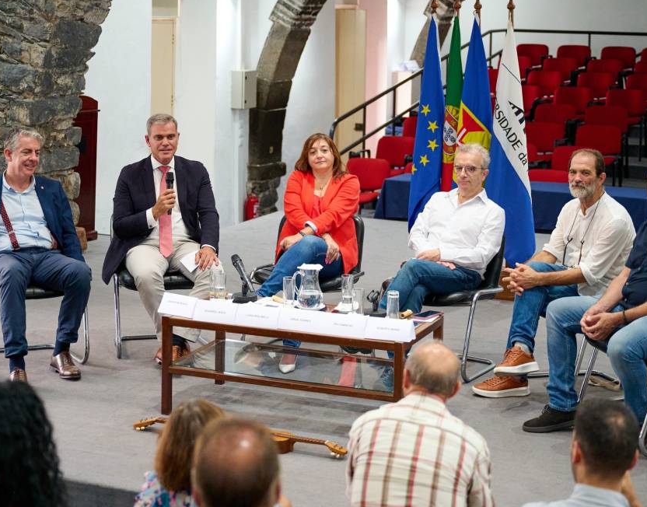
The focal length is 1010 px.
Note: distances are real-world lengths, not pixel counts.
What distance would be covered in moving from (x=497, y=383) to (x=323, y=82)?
820cm

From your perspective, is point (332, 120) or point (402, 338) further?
point (332, 120)

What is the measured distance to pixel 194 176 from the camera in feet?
16.5

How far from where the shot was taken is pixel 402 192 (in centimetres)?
878

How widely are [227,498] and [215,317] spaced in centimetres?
239

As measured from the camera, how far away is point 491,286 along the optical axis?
478 centimetres

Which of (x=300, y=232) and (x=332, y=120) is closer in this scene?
(x=300, y=232)

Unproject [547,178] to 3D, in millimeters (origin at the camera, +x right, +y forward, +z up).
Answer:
(1920, 8680, 642)

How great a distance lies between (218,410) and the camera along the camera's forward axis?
2.18 meters

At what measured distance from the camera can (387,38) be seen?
14449mm

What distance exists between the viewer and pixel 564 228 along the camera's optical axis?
4.55 metres

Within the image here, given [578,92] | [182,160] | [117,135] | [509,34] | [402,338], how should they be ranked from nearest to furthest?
[402,338] → [182,160] → [509,34] → [117,135] → [578,92]

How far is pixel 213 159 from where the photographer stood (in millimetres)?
9679

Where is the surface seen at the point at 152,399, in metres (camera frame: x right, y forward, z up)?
(-0.73, 4.32, -0.62)

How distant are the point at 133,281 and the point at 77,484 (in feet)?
4.89

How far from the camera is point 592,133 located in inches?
391

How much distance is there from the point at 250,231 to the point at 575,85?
6619 mm

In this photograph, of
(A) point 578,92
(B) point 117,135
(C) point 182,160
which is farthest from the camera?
(A) point 578,92

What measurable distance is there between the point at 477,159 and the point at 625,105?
7.19 metres

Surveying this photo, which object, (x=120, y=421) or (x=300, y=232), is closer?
(x=120, y=421)

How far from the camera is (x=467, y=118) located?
607 cm

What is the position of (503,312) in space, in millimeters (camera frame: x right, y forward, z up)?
(1045, 5892, -341)

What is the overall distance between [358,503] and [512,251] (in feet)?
12.5
